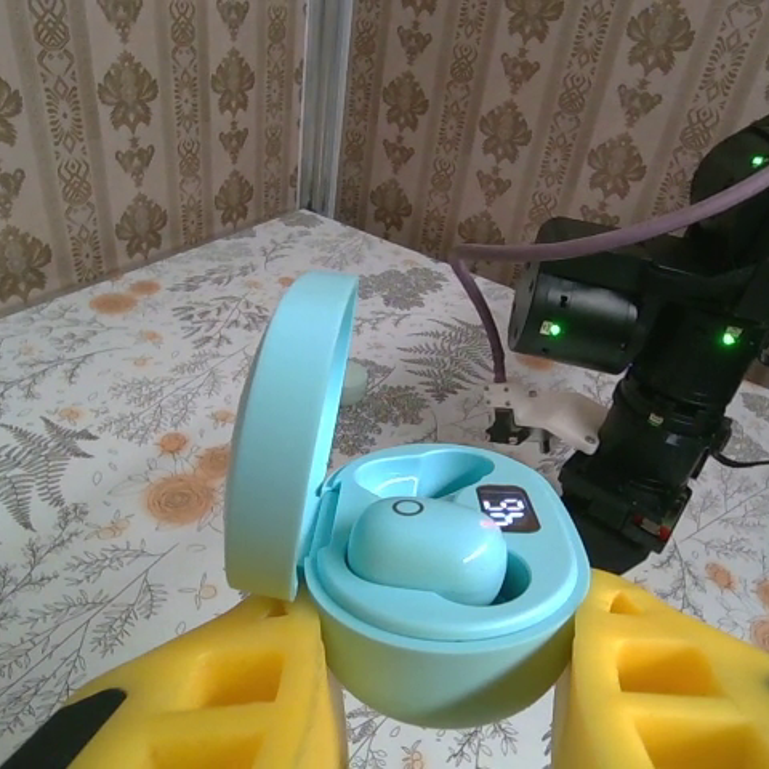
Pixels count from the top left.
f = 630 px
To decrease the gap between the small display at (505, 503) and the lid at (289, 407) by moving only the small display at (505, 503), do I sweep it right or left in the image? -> left
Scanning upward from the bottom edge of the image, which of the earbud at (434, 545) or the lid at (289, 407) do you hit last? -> the lid
